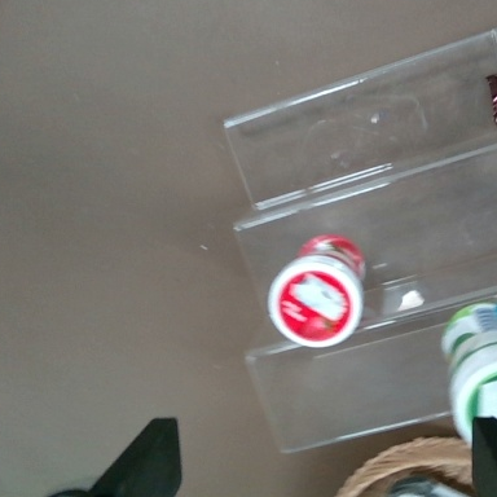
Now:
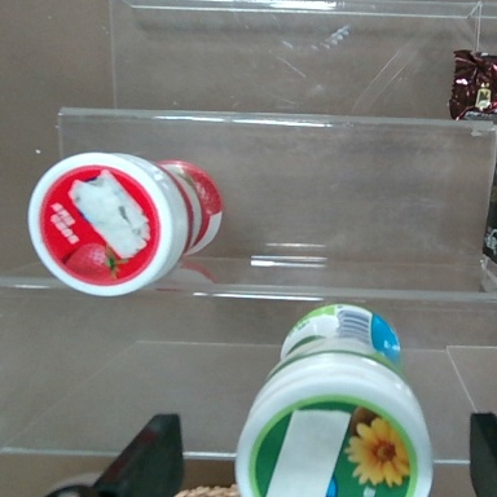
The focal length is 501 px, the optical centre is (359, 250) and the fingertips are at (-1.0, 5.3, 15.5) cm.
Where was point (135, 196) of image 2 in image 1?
[330, 282]
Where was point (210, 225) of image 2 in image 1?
[361, 273]
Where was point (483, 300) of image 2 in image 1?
out of view
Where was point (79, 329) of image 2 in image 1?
[311, 367]
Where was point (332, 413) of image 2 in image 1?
out of view
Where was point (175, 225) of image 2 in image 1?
[360, 292]
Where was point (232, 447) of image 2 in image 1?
[429, 412]
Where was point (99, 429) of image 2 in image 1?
[341, 423]
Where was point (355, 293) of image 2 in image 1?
[477, 294]
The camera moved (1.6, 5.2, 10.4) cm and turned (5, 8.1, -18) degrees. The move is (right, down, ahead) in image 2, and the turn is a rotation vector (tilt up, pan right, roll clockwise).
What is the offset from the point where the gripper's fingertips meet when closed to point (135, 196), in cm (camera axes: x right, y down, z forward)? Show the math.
In image 1: (330, 282)
Lens distortion: small
Without the rotation = (330, 282) rotated by (-5, -8.1, 18) degrees = (243, 305)
Parallax in y = 305 - 196 = 109 px
Pixels from centre = 305 - 250 = 55 px
Depth = (focal length * move down - pixels from centre * move ahead) / parallax = (501 * 5.2 - 55 * 10.4) / 109 = (2605.2 - 572) / 109 = 2033.2 / 109 = 18.7 cm
Right of the camera = (x - centre x) * depth / focal length = (135 - 359) * 18.7 / 501 = -8.4 cm
Down from the camera = (y - centre y) * depth / focal length = (196 - 250) * 18.7 / 501 = -2.0 cm
Offset = (right, down, depth) - fingertips = (-8.4, -2.0, 18.7) - (-1.0, 5.3, 15.5) = (-7.4, -7.3, 3.2) cm
Between the fingers? no
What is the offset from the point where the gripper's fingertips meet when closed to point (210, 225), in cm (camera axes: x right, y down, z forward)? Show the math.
In image 1: (361, 273)
Lens distortion: small
Without the rotation = (361, 273) rotated by (-5, -8.1, 18) degrees = (276, 305)
Parallax in y = 305 - 225 = 80 px
Pixels from centre = 305 - 250 = 55 px
Depth = (focal length * move down - pixels from centre * move ahead) / parallax = (501 * 5.2 - 55 * 10.4) / 80 = (2605.2 - 572) / 80 = 2033.2 / 80 = 25.4 cm
Right of the camera = (x - centre x) * depth / focal length = (210 - 359) * 25.4 / 501 = -7.6 cm
Down from the camera = (y - centre y) * depth / focal length = (225 - 250) * 25.4 / 501 = -1.3 cm
Offset = (right, down, depth) - fingertips = (-7.6, -1.3, 25.4) - (-1.0, 5.3, 15.5) = (-6.6, -6.6, 9.9) cm
Between the fingers? no
